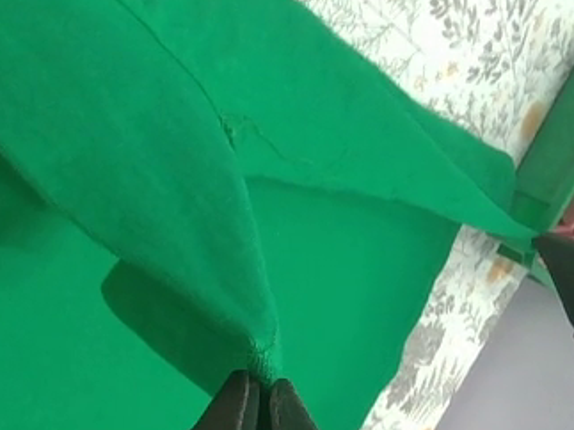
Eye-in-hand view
How far is the surface at column 519, row 288 from the surface at column 557, row 111, in inches? Round it. Say it as you would aloud. Answer: Eleven inches.
what is distance between the surface at column 510, row 18 and the surface at column 365, row 16
Answer in inches. Round it. Say it as you would aloud. Answer: Eight inches.
How far away from the viewer does the surface at column 32, row 345 sit, in inches? Round it. Say it as you would aloud. Answer: Thirteen inches.
Need the farther of the surface at column 557, row 111 and the surface at column 365, row 16 from the camera. Answer: The surface at column 557, row 111.
how far away is the surface at column 519, row 288 from the camera in this shot
Answer in inches. Round it. Say it as you would aloud. Answer: Thirty-five inches.
